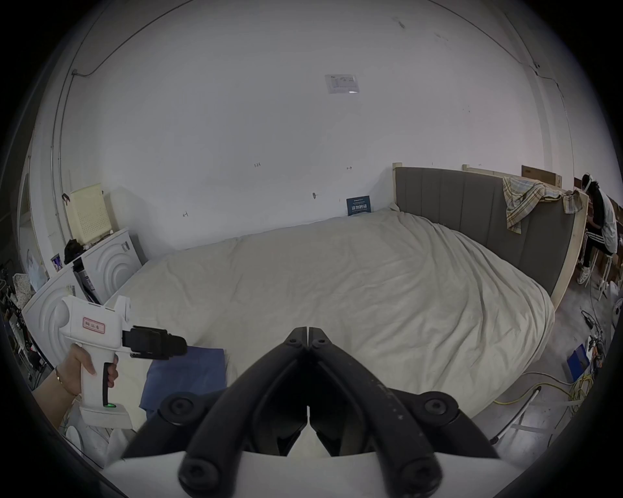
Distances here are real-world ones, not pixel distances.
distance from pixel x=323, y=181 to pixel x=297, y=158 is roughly 24 cm
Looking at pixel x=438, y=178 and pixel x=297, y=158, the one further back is pixel x=297, y=158.
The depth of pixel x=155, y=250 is 125 cm.
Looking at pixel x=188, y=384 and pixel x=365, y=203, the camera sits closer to pixel x=188, y=384.
